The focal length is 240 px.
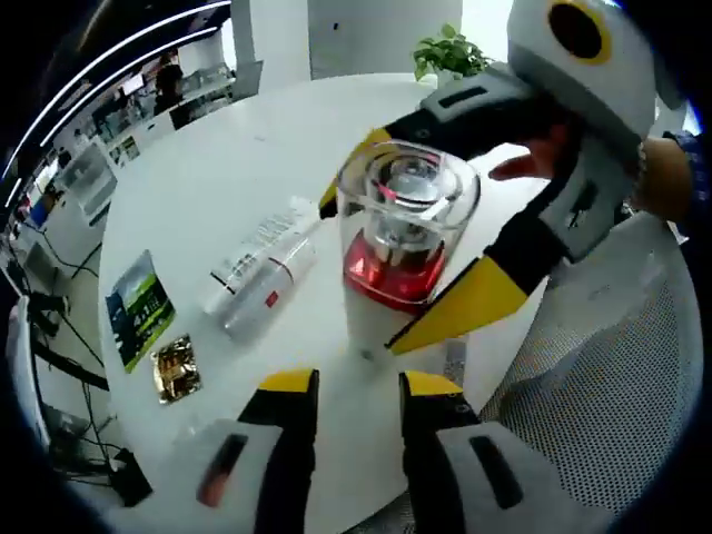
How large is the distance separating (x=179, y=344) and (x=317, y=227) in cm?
21.1

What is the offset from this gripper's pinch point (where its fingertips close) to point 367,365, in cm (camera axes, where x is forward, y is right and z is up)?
(6.4, 0.9, -3.3)

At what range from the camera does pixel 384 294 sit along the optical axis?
8.5 centimetres

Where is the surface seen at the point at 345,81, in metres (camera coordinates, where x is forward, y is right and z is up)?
(0.854, -0.070, 0.875)

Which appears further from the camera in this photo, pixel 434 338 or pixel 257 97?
pixel 257 97

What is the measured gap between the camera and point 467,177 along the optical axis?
0.067 m

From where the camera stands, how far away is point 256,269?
0.677ft

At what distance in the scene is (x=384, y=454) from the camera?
5.65 inches

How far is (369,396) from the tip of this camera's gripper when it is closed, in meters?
0.075

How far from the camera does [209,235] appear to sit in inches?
10.58

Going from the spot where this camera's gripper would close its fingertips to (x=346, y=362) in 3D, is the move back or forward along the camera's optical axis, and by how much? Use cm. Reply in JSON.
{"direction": "forward", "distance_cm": 6.5}

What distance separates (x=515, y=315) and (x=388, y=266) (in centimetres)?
21.8

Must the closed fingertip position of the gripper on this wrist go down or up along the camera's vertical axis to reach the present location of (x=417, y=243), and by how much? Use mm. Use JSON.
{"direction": "up", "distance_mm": 58}

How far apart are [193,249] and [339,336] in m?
0.227

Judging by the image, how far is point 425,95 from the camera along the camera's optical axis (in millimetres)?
753

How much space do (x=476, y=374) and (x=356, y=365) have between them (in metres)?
0.111

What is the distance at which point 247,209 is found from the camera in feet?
0.970

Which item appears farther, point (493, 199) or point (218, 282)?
point (493, 199)

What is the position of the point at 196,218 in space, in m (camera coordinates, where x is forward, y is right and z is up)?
(0.289, -0.250, 0.074)

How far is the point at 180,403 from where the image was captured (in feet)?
0.492

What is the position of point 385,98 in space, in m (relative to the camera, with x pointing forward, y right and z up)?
(0.655, 0.087, 0.582)

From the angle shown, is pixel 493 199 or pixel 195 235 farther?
pixel 493 199

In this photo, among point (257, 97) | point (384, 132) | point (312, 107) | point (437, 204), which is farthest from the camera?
point (257, 97)

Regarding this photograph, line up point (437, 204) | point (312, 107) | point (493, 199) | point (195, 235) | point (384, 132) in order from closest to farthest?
1. point (437, 204)
2. point (384, 132)
3. point (195, 235)
4. point (493, 199)
5. point (312, 107)

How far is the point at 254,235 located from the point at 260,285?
6.8 centimetres

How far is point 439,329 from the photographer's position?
0.071 m

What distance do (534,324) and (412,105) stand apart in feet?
2.378
